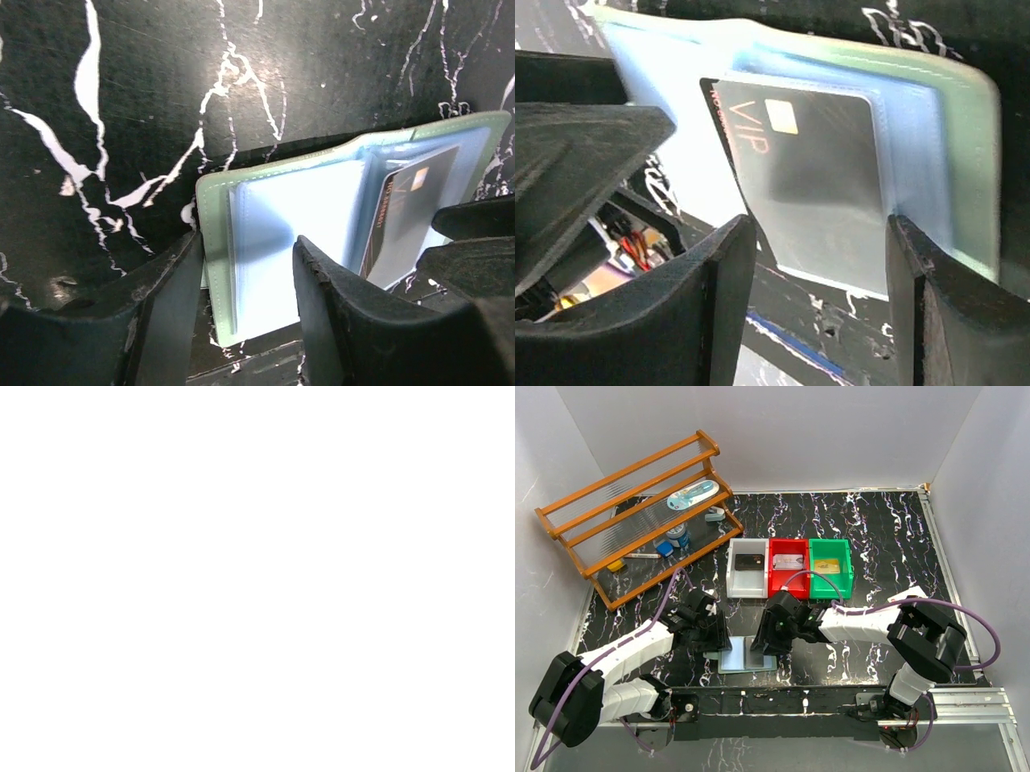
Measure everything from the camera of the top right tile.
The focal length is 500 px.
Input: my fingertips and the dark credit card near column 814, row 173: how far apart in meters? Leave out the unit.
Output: 0.016
